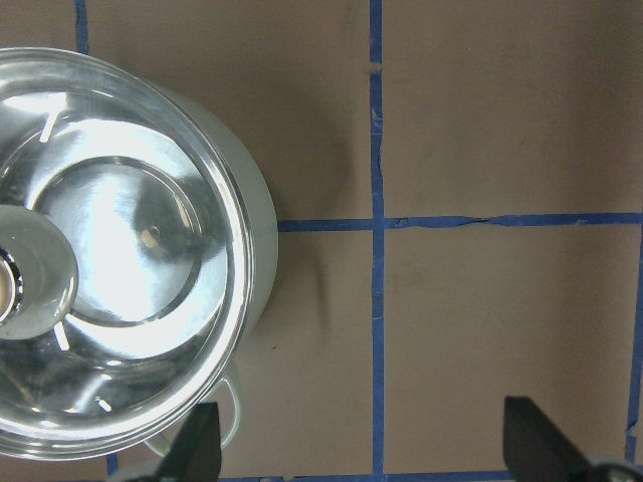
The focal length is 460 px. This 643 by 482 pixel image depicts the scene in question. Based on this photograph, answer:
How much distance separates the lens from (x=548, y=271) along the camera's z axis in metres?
0.405

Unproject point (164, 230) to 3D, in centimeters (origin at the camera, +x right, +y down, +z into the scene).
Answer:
(-12.3, -0.6, 34.9)

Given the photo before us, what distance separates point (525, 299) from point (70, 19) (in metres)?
0.450

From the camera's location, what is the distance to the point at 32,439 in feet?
0.921

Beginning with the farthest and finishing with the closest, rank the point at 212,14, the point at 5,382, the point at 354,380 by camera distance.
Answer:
the point at 354,380 → the point at 212,14 → the point at 5,382

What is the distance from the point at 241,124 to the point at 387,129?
122 mm

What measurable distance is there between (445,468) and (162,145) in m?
0.372

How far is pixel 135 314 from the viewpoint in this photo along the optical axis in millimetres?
355

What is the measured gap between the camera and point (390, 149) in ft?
1.282

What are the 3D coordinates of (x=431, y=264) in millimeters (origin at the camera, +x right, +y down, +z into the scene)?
(90, 23, 403)

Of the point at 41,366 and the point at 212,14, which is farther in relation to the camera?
the point at 212,14

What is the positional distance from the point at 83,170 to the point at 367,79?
0.231m

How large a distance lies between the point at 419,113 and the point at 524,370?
245mm

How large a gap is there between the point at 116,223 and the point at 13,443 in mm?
154

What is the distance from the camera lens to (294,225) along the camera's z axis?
398 mm

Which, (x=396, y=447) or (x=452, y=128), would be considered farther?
(x=396, y=447)

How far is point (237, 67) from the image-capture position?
1.253 ft

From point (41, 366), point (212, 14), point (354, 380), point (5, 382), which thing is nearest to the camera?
point (5, 382)

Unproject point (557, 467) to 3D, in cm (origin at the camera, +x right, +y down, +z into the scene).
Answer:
(5.5, 5.5, 11.1)

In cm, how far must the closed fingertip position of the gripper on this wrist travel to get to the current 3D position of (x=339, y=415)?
27.9

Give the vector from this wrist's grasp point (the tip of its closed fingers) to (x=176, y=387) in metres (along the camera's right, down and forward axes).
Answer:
(-0.104, 0.032, 0.126)

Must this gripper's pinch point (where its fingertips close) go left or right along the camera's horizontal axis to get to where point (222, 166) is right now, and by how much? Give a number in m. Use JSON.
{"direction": "left", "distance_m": 0.070}

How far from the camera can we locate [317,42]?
1.247 ft

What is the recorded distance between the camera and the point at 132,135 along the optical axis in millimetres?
330

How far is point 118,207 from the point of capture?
13.54 inches

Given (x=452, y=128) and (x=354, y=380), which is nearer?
(x=452, y=128)

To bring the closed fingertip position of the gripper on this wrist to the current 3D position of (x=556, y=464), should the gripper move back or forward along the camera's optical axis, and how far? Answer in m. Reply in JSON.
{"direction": "back", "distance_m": 0.048}
